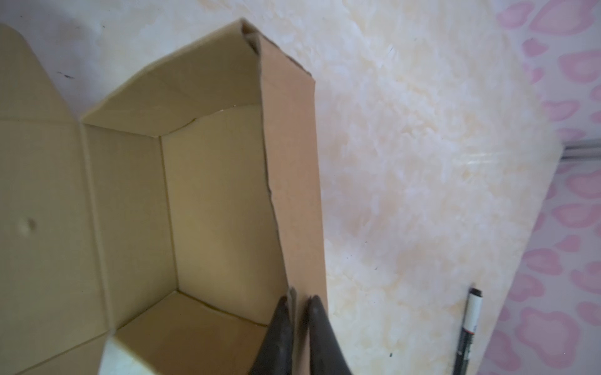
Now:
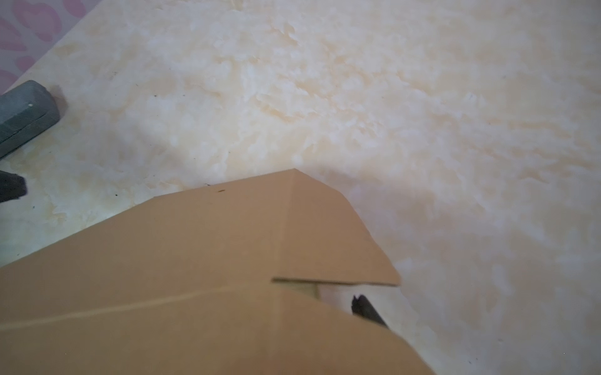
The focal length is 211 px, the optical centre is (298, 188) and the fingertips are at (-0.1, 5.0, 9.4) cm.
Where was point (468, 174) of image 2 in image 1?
[374, 123]
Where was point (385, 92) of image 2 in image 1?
[326, 13]
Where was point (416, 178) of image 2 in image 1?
[338, 119]
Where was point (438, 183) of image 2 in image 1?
[353, 126]
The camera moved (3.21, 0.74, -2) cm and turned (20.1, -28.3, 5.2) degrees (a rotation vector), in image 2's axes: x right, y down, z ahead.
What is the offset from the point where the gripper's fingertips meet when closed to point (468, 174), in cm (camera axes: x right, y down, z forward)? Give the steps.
Same point in image 1: (374, 123)
Lens distortion: small
With the camera's turn undone = (374, 123) rotated by (-20.1, 28.3, -5.2) degrees = (516, 177)
Shift in x = 516 - 468 = 48 px
Pixels from centre = 516 - 298 = 218 px
Depth = (focal length * move right - pixels from centre * move ahead) / shift = (211 * 3.21 - 218 * (-2)) / 48 = (677.31 - (-436)) / 48 = 1113.31 / 48 = 23.2 cm
Right of the camera = (x - centre x) * depth / focal length = (468 - 298) * 23.2 / 211 = 18.7 cm
Down from the camera = (y - centre y) * depth / focal length = (174 - 188) * 23.2 / 211 = -1.5 cm
Offset = (right, down, depth) - fingertips = (18.7, -1.5, 23.2) - (-0.1, 5.0, 9.4) = (18.8, -6.5, 13.8) cm
If I closed now, would that point be between the fingertips? no
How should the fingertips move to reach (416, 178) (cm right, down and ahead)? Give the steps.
Same point in image 1: (338, 119)
Lens distortion: small
With the camera's turn undone = (338, 119) rotated by (-20.1, 28.3, -5.2) degrees = (458, 180)
Shift in x = 458 - 416 = 42 px
Pixels from centre = 458 - 298 = 160 px
Depth = (focal length * move right - pixels from centre * move ahead) / shift = (211 * 3.21 - 160 * (-2)) / 42 = (677.31 - (-320)) / 42 = 997.31 / 42 = 23.7 cm
Right of the camera = (x - centre x) * depth / focal length = (416 - 298) * 23.7 / 211 = 13.3 cm
Down from the camera = (y - centre y) * depth / focal length = (178 - 188) * 23.7 / 211 = -1.1 cm
Offset = (right, down, depth) - fingertips = (13.3, -1.1, 23.7) - (-0.1, 5.0, 9.4) = (13.4, -6.1, 14.3) cm
If I closed now, would that point be between the fingertips? no
